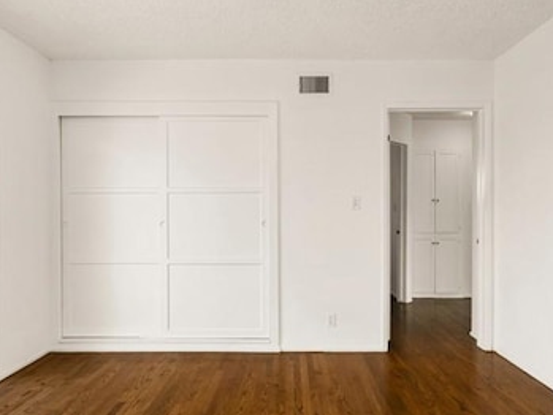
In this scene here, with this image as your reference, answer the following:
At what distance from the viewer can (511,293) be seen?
308cm

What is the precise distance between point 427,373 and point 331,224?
4.60 feet

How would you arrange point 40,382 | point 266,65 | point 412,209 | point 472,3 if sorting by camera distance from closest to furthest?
point 472,3 → point 40,382 → point 266,65 → point 412,209

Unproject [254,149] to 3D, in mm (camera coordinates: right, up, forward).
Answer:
(-188, 524, 3452)

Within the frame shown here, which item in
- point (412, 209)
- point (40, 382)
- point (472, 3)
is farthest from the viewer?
point (412, 209)

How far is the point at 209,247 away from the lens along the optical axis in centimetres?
349

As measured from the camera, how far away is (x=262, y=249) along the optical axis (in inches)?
136

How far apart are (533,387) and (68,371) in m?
3.48

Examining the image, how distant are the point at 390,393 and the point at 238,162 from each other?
2.21 metres

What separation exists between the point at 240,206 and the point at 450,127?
3470mm

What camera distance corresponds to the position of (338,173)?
3.39 metres

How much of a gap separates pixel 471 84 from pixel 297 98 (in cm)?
157

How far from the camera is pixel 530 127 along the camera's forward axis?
284 centimetres

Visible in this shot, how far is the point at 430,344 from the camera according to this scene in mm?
3511

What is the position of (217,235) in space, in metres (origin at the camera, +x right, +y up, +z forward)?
(-0.52, -0.25, 3.48)

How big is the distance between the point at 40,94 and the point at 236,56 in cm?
173

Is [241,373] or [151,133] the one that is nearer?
[241,373]

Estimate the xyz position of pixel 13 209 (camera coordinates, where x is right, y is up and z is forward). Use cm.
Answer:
(-204, -2, 307)

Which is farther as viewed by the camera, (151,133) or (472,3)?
(151,133)

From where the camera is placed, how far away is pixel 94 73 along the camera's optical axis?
348 cm

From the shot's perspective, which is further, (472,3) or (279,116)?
(279,116)

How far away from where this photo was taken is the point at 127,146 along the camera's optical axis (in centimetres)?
352

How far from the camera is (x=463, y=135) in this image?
5.23m
